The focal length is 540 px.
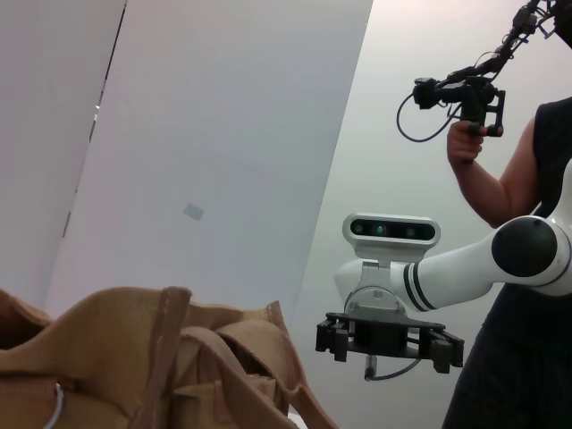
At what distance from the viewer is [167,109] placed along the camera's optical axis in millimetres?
903

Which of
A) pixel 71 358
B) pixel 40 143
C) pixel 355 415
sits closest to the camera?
pixel 71 358

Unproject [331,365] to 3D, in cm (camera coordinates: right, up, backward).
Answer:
(16.6, -48.1, -177.2)

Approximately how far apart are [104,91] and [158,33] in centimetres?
13.3

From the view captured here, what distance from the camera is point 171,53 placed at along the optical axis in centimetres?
91.1

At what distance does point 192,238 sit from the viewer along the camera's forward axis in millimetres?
879

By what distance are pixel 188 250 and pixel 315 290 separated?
3.201 ft

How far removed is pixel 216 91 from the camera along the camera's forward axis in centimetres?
90.1

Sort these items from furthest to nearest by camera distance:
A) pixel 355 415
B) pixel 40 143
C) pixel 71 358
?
pixel 355 415, pixel 40 143, pixel 71 358

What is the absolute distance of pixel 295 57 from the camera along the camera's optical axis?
900 mm

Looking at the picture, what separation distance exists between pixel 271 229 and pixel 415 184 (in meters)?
1.04

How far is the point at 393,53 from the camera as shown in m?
1.83

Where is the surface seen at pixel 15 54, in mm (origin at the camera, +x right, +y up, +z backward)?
(-336, 207, -700)

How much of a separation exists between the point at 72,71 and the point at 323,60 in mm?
391

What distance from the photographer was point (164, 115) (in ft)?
2.96

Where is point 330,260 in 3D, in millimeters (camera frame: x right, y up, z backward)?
(166, -145, -1804)

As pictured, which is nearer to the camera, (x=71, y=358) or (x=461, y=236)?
(x=71, y=358)

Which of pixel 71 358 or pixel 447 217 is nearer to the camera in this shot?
pixel 71 358

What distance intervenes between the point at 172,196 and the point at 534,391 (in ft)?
2.25

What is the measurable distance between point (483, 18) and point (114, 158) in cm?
143.2

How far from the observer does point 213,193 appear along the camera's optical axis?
0.89 meters

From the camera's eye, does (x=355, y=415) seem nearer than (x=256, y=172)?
No

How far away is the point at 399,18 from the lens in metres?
1.83
